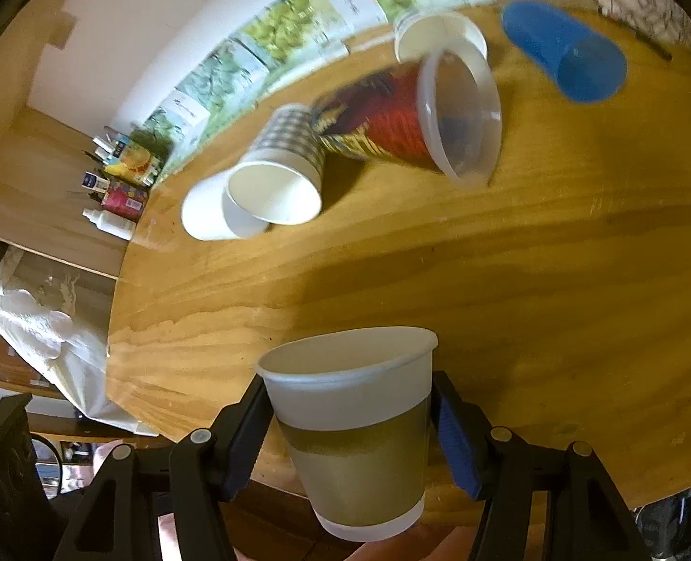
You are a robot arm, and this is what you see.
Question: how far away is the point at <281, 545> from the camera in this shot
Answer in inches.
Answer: 30.4 inches.

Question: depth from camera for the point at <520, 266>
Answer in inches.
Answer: 5.6 inches.

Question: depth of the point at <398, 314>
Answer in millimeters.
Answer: 171 millimeters.

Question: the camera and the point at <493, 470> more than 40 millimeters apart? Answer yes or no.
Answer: Yes.

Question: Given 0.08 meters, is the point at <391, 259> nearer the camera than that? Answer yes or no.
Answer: No.

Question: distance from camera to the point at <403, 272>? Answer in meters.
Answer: 0.177 meters.

